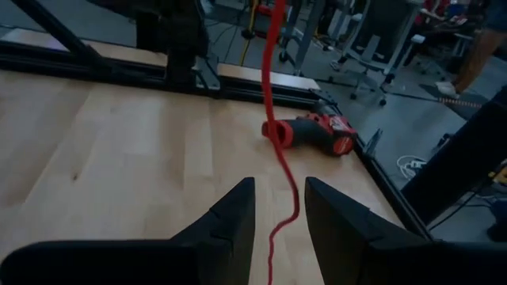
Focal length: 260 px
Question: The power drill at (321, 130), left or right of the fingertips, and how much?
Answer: right by 11.1 cm

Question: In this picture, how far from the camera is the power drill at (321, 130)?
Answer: 48.0 cm

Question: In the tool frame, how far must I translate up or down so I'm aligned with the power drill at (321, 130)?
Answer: down by 9.0 cm

